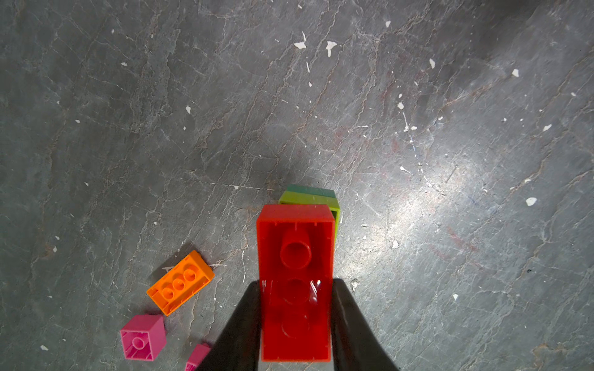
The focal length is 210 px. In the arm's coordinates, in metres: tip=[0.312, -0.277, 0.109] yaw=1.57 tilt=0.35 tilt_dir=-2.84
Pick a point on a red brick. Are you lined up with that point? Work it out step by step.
Red brick: pixel (296, 245)
Spot straight below the gripper: (296, 295)
Offset right in the image ~ 0.001 m
Offset up in the image ~ 0.027 m
Image right, in the arm's axes = (cos(yaw), sin(yaw)) = (cos(1.57), sin(1.57)) = (0.001, 1.000)
Image up, in the arm's axes = (-sin(yaw), cos(yaw)) = (-1.000, 0.001)
Move = offset right * image right + offset up * image up = 0.001 * (0.001, 1.000) + 0.027 * (-1.000, 0.001) = (-0.027, 0.001) m
Target = tip + move = (0.312, -0.277) + (-0.027, 0.001) = (0.285, -0.276) m
Distance to move = sqrt((-0.027)**2 + 0.001**2) = 0.027 m
Lined up (within 0.02 m)? 0.027 >= 0.02, so no
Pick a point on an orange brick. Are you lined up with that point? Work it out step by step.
Orange brick: pixel (180, 282)
Spot straight below the gripper: (296, 295)
Offset right in the image ~ -0.127 m
Offset up in the image ~ -0.061 m (measured in the arm's xy plane; from this camera angle, the point appears above the landing spot)
Image right, in the arm's axes = (cos(yaw), sin(yaw)) = (cos(1.57), sin(1.57)) = (0.001, 1.000)
Image up, in the arm's axes = (-sin(yaw), cos(yaw)) = (-1.000, 0.001)
Move = offset right * image right + offset up * image up = -0.127 * (0.001, 1.000) + (-0.061) * (-1.000, 0.001) = (0.061, -0.127) m
Target = tip + move = (0.312, -0.277) + (0.061, -0.127) = (0.373, -0.404) m
Distance to move = sqrt(0.061**2 + (-0.127)**2) = 0.141 m
Lined up (within 0.02 m)? 0.141 >= 0.02, so no
